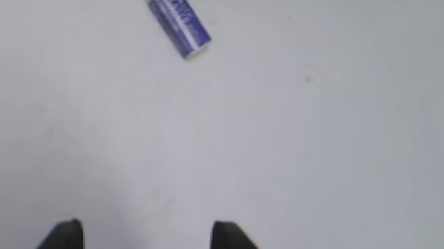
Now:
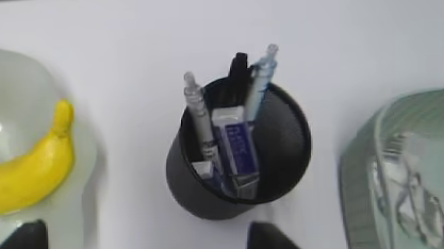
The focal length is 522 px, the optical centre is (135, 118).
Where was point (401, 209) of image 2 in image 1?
out of view
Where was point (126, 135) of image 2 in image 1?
out of view
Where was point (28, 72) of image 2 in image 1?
out of view
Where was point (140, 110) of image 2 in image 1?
out of view
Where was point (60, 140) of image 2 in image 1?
out of view
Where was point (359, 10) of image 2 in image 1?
out of view
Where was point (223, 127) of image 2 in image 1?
out of view
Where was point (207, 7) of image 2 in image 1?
out of view
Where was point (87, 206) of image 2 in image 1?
out of view
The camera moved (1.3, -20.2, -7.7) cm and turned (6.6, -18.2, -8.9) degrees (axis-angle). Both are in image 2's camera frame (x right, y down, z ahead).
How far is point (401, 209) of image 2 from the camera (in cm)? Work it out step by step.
In image 1: out of view, so can't triangulate
Estimated depth ≈ 42.4 cm
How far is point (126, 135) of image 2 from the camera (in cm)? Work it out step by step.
In image 1: out of view, so can't triangulate
Estimated depth ≈ 43.7 cm
